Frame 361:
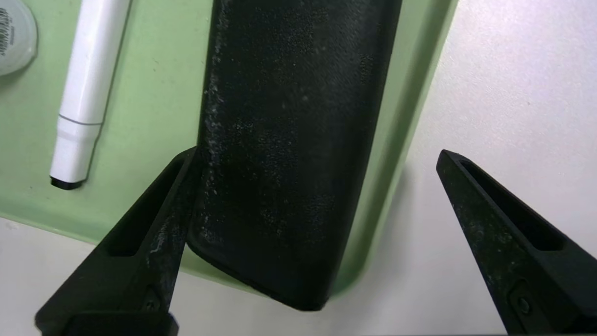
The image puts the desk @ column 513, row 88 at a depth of 13.9 centimetres.
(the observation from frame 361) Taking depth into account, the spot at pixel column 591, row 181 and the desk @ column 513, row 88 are 5.6 centimetres apart.
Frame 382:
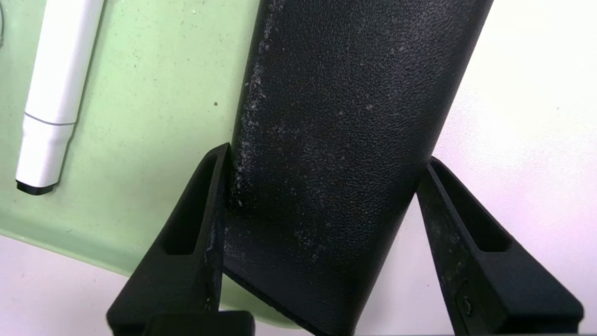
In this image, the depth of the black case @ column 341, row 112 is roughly 10.1 centimetres.
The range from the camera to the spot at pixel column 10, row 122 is 15.0 centimetres.
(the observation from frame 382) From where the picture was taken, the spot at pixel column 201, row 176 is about 10.8 centimetres away.
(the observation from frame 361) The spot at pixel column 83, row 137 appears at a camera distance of 14.9 centimetres.
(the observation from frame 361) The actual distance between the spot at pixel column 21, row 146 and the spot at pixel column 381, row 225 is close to 19.4 centimetres.
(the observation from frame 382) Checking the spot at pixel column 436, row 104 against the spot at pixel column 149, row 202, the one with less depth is the spot at pixel column 436, row 104.
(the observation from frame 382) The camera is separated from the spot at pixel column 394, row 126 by 9.9 centimetres.
